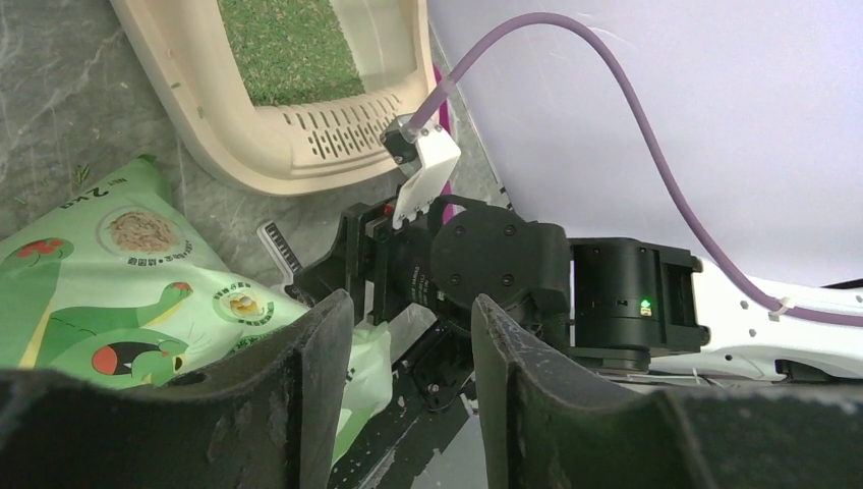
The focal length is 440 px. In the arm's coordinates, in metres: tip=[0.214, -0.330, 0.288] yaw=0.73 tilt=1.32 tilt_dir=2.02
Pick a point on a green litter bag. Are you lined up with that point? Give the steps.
Green litter bag: at (130, 308)
Where the gripper would land if lowered straight down: (201, 336)
Error right in the image ≈ -0.042 m
Error up in the image ≈ 0.013 m
Image right, in the arm's axes = (cos(yaw), sin(yaw)) = (cos(0.73), sin(0.73)) = (0.745, 0.667)
Image up, in the arm's axes = (-sin(yaw), cos(yaw)) = (-0.667, 0.745)
Move = error right × image right + error up × image up = -0.042 × (0.745, 0.667) + 0.013 × (-0.667, 0.745) = (-0.040, -0.018) m
Goal = tip + move = (0.214, -0.330) + (-0.040, -0.018) = (0.174, -0.348) m
Length of the move = √((-0.040)² + (-0.018)²) = 0.044 m
Lined up (within 0.02 m)? 0.044 ≥ 0.02, so no
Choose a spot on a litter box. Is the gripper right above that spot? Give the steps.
Litter box: at (280, 150)
Where the gripper would land if lowered straight down: (201, 336)
Error right in the image ≈ 0.027 m
Error up in the image ≈ 0.137 m
Image right, in the arm's axes = (cos(yaw), sin(yaw)) = (cos(0.73), sin(0.73)) = (0.745, 0.667)
Image up, in the arm's axes = (-sin(yaw), cos(yaw)) = (-0.667, 0.745)
Move = error right × image right + error up × image up = 0.027 × (0.745, 0.667) + 0.137 × (-0.667, 0.745) = (-0.071, 0.120) m
Goal = tip + move = (0.214, -0.330) + (-0.071, 0.120) = (0.143, -0.210) m
Length of the move = √((-0.071)² + 0.120²) = 0.139 m
Lined up (within 0.02 m)? 0.139 ≥ 0.02, so no
